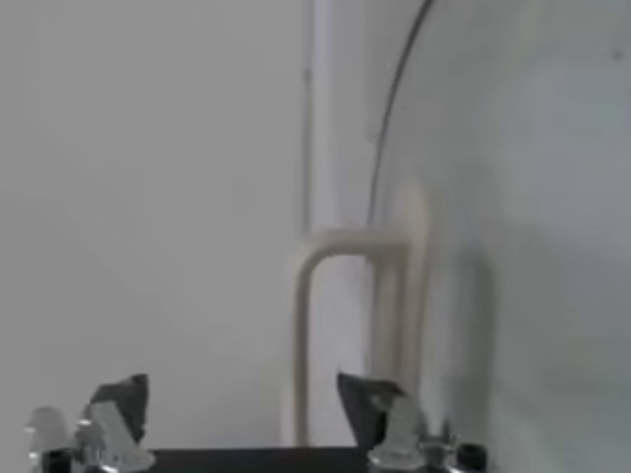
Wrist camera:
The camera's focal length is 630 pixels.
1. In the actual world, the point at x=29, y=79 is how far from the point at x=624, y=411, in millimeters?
548 mm
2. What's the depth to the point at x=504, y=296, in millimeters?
215 mm
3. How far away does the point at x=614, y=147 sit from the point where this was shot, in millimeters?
162 mm
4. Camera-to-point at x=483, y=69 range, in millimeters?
227 mm
